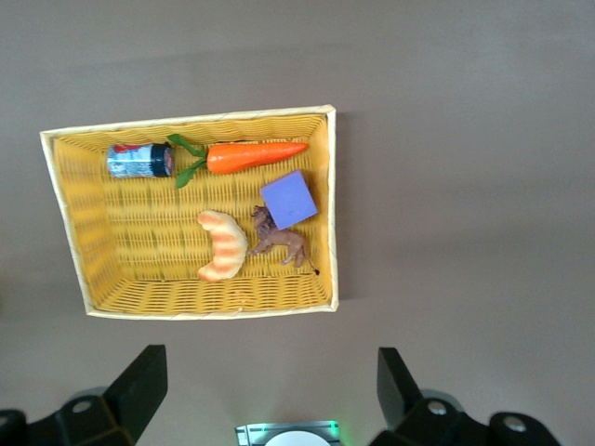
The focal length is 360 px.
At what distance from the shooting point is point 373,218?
1.840ft

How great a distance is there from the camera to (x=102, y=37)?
0.501m

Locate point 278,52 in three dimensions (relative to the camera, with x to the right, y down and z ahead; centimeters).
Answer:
(-3.0, -24.0, 50.0)

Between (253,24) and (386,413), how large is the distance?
1.666 feet

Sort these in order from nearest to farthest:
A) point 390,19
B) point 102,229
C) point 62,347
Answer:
1. point 390,19
2. point 102,229
3. point 62,347

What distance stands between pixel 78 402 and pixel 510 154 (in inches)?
23.17

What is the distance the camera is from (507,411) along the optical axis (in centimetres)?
65.1

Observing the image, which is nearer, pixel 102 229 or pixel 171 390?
pixel 102 229

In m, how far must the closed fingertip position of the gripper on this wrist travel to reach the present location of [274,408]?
0.574

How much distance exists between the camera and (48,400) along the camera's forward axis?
2.204ft

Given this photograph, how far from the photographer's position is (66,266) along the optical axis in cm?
59.8

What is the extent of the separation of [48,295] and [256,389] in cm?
39.8

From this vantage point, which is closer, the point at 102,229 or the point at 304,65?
the point at 304,65

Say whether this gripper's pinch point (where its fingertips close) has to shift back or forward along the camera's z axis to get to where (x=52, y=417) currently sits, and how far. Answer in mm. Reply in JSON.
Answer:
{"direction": "back", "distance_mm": 60}

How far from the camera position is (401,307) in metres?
0.601

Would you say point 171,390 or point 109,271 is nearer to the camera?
point 109,271

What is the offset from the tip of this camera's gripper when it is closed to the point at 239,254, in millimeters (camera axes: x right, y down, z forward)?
(-79, -15, 374)

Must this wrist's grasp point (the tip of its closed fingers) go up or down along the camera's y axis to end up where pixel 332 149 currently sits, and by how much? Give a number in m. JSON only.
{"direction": "up", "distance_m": 0.158}

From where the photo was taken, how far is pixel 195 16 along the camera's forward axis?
0.491 meters

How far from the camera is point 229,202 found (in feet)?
1.826

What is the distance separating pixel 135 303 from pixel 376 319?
1.295 feet

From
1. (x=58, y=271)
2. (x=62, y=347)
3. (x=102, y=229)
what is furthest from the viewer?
(x=62, y=347)

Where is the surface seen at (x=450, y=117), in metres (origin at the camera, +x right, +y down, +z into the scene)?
(0.218, -0.155, 0.518)

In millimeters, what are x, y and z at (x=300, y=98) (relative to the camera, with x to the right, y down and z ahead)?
(1, -182, 516)

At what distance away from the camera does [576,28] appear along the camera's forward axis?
482 millimetres

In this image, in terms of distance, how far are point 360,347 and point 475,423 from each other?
543 mm

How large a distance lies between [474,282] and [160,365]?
0.559 m
